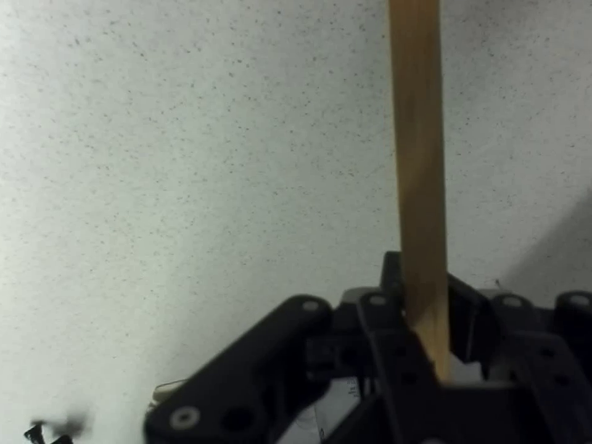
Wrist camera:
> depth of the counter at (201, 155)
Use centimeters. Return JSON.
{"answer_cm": 31.2}
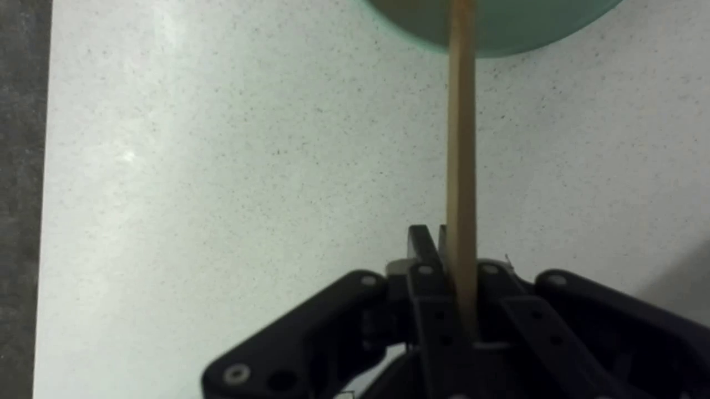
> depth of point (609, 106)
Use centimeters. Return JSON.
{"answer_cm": 31.3}
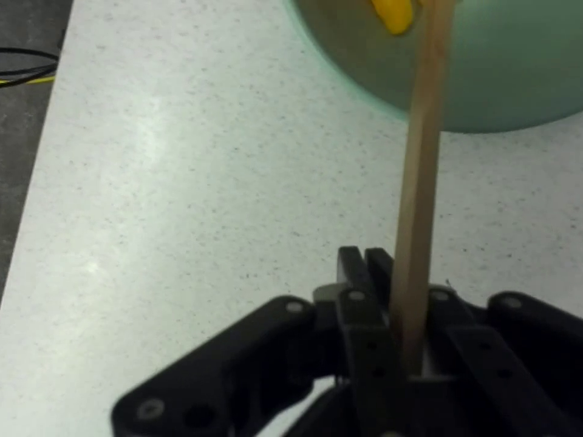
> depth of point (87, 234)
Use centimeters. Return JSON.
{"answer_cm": 31.9}
